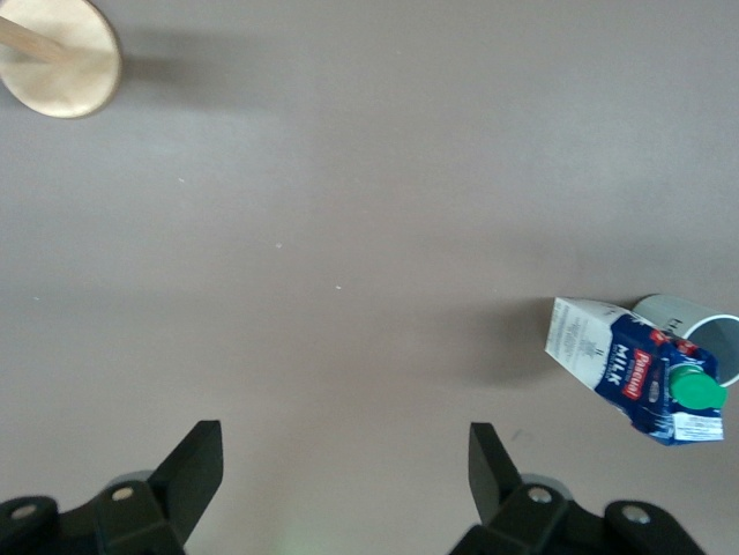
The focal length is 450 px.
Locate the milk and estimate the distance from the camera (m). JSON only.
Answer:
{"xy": [628, 368], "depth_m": 0.408}

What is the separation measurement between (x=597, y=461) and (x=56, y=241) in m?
0.733

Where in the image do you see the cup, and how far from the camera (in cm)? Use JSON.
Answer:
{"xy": [704, 335], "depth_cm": 51.2}

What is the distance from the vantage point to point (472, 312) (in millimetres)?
544

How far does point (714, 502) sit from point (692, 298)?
30.2cm

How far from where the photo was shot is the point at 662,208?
1.706 feet

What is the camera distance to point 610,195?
1.691ft

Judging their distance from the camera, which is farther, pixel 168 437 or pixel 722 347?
pixel 168 437

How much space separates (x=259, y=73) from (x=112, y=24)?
0.158m

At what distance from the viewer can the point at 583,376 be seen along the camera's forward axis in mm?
473

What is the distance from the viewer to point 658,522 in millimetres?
95

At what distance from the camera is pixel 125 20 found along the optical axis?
18.30 inches

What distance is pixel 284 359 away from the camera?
0.552m

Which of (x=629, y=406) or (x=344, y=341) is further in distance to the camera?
(x=344, y=341)

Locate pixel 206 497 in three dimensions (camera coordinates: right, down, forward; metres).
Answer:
(-0.051, 0.066, 0.137)

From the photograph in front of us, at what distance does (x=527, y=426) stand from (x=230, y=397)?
1.258 feet

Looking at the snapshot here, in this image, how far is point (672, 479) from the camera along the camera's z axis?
0.605 m

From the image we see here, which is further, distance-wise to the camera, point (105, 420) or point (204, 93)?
point (105, 420)

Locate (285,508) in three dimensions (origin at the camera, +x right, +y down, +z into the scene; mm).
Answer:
(-118, 305, 603)
